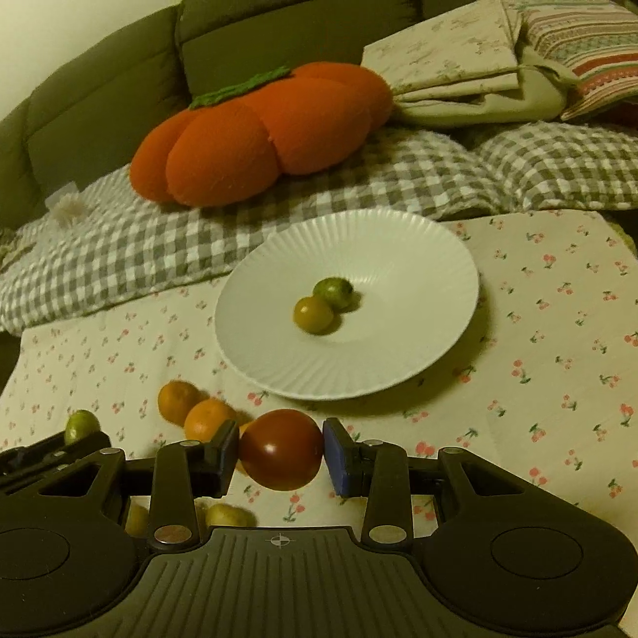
more distant of the yellow-green fruit located at (313, 314) / the dark red tomato located at (281, 449): The yellow-green fruit
the yellow-green fruit located at (313, 314) grasp width: 33 mm
the white ribbed plate located at (404, 344) depth: 247 mm
